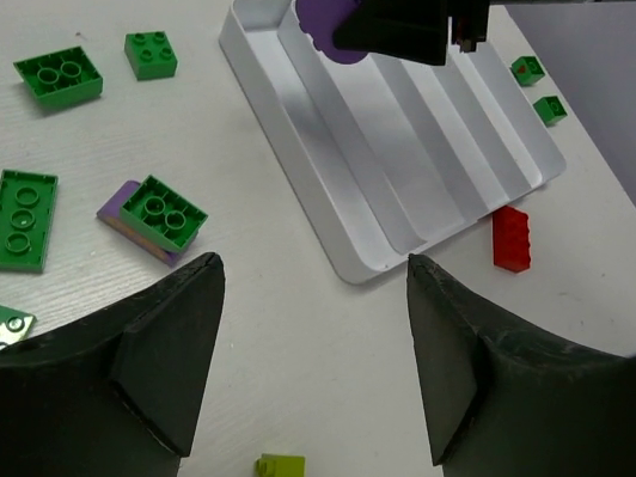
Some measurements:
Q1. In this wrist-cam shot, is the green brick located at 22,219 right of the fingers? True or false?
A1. False.

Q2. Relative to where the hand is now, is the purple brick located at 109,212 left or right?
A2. Left.

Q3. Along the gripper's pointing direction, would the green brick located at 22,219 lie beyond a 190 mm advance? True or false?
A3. False.

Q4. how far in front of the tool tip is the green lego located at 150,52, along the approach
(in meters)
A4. Roughly 0.250 m.

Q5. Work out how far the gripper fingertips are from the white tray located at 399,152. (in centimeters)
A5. Roughly 34.4 cm.

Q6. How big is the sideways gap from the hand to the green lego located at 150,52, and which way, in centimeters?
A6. Left: 14.0 cm.

